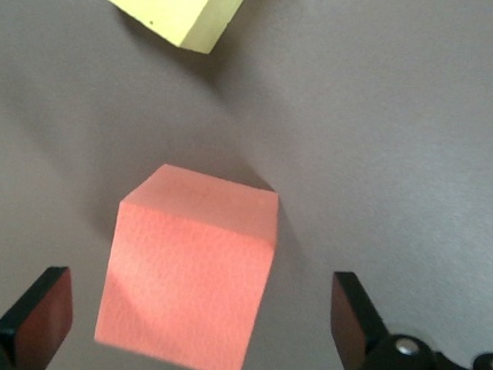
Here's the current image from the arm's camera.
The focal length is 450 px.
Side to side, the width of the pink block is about 6.0 cm.
